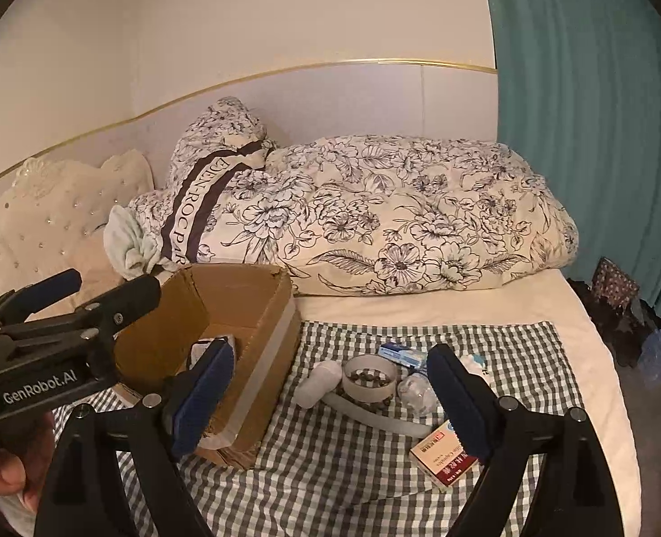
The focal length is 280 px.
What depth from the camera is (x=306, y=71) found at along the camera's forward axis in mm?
992

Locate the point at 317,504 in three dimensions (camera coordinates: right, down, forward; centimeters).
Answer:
(-1.6, 28.5, 24.5)

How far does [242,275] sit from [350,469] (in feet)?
1.125

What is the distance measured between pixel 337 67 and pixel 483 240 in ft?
3.119

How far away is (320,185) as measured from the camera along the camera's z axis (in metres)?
0.638

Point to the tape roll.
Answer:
(370, 383)

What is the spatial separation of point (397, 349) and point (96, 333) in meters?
0.402

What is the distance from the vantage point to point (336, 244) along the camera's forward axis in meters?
0.552

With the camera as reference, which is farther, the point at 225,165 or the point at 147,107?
the point at 147,107

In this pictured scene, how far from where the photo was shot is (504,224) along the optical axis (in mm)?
543

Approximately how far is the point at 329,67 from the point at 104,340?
1.259 m

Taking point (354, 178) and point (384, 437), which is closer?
point (384, 437)

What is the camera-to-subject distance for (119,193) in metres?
1.229

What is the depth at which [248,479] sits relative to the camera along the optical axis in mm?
272

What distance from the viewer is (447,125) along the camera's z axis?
98.3cm

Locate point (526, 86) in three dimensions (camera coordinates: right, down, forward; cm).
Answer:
(86.6, -80.4, 78.9)

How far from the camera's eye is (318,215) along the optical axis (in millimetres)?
577

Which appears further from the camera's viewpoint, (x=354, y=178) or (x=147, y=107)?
(x=147, y=107)
